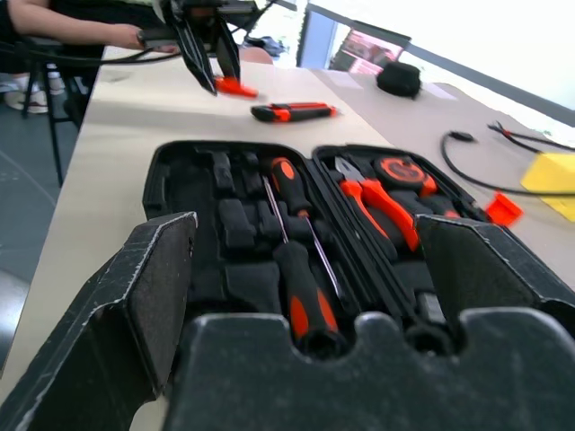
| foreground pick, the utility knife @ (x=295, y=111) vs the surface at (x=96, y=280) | the surface at (x=96, y=280) |
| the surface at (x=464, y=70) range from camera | 93.8 cm |
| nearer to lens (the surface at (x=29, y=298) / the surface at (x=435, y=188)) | the surface at (x=29, y=298) |
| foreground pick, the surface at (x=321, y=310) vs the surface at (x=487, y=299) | the surface at (x=487, y=299) |
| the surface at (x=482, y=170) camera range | 48.5 cm |
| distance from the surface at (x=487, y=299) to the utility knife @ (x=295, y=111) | 46.2 cm |
